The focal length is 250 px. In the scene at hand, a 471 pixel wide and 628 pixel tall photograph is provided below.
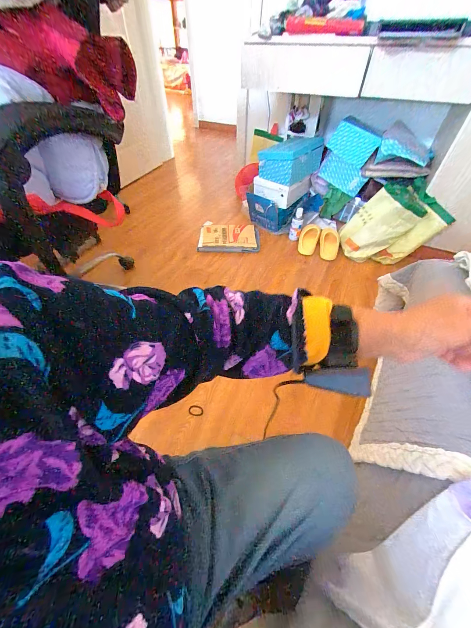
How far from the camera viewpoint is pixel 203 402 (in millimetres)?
805

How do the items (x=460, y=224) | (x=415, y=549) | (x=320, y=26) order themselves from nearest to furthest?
(x=415, y=549)
(x=320, y=26)
(x=460, y=224)

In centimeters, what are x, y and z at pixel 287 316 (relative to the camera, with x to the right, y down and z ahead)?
(5.7, 0.3, 27.3)

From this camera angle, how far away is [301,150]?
1270 mm

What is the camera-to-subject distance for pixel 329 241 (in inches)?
54.60

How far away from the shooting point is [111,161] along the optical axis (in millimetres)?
752

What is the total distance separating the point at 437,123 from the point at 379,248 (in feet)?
1.780

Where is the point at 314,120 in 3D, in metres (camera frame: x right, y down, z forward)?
(0.420, -1.022, 1.328)

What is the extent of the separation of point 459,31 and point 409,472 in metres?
1.363

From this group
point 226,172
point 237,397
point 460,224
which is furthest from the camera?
point 226,172

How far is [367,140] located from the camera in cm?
123.1

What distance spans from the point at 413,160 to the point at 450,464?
1349 mm

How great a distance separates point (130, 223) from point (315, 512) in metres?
1.962

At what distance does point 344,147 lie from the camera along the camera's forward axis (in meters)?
1.275

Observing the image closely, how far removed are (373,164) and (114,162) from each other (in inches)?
47.83

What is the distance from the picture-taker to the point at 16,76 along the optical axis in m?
0.511

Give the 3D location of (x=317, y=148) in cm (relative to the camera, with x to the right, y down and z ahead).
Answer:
(41.8, -84.6, 128.0)

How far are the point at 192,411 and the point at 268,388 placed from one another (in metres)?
0.248

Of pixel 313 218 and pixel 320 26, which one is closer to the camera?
pixel 320 26

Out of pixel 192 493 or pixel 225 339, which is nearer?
pixel 225 339

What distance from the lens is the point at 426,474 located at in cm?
40.7

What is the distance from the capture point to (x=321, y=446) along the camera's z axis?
34.4cm

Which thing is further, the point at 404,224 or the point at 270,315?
the point at 404,224
